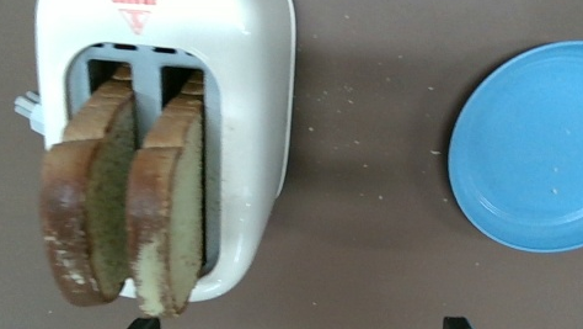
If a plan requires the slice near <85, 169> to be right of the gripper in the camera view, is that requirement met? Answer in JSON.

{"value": "no"}

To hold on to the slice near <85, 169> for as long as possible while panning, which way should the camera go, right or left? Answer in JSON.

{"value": "left"}

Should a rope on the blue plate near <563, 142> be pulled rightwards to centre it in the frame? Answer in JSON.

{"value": "no"}

